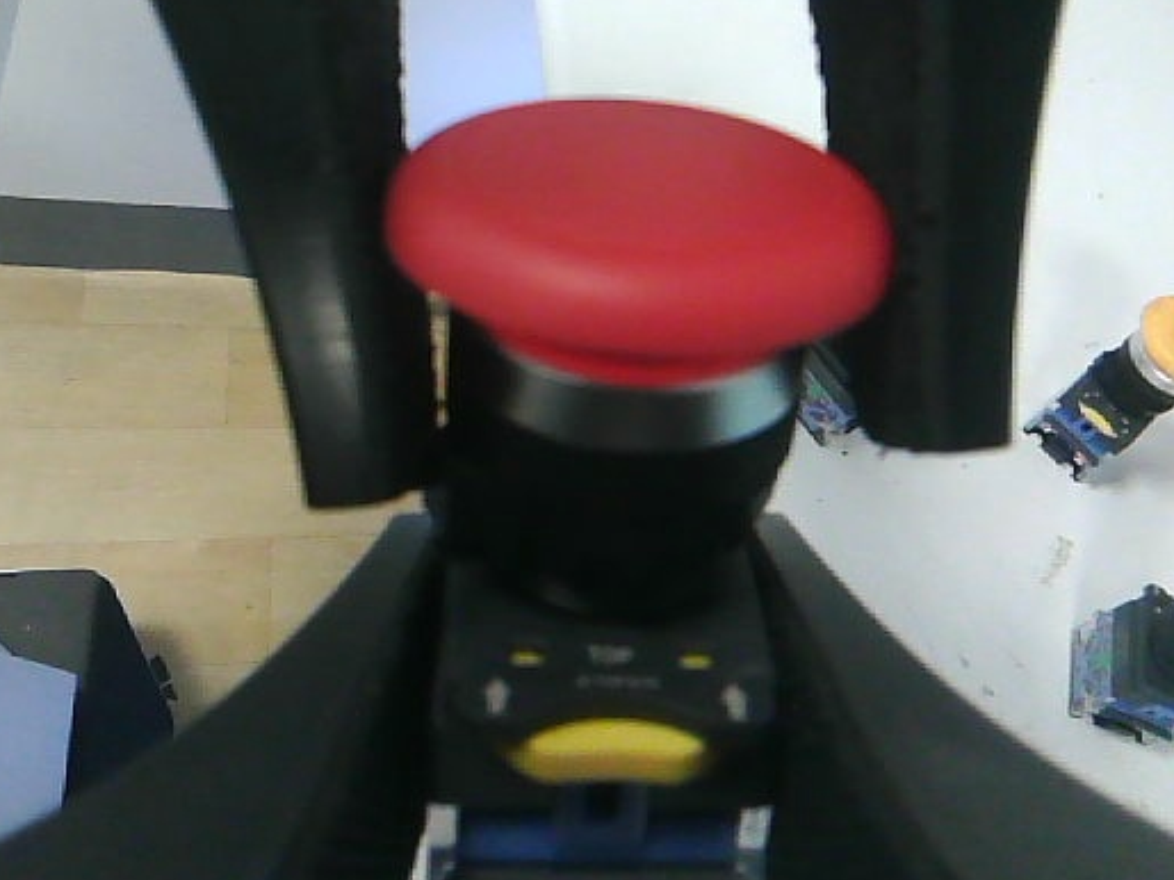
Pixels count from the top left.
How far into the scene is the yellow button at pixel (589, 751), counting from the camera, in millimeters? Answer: 86 millimeters.
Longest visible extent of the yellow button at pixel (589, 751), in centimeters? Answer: 1.5 centimeters.
